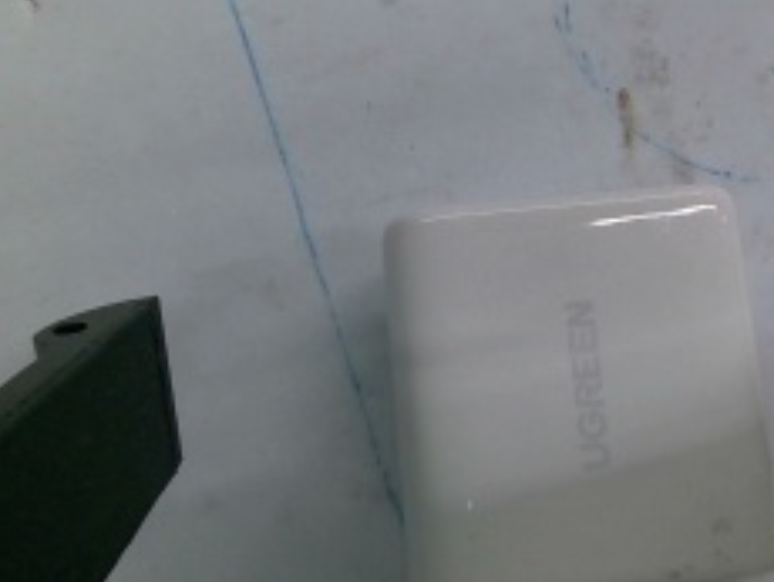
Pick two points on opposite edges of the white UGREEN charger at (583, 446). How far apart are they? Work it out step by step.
Physical size ≈ 4.5 cm
Edge pixels: (401, 465), (763, 428)
Size in the image = √((763 - 401)² + (465 - 428)²) = 364 px
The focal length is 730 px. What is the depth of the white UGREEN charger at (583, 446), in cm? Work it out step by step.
Depth = focal length × physical size / size in the image = 730 × 4.5 / 364 = 9.0 cm
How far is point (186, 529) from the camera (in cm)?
11.4
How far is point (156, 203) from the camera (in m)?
0.122
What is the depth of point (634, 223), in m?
0.094
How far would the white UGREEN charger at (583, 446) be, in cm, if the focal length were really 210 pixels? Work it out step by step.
Depth = focal length × physical size / size in the image = 210 × 4.5 / 364 = 2.6 cm
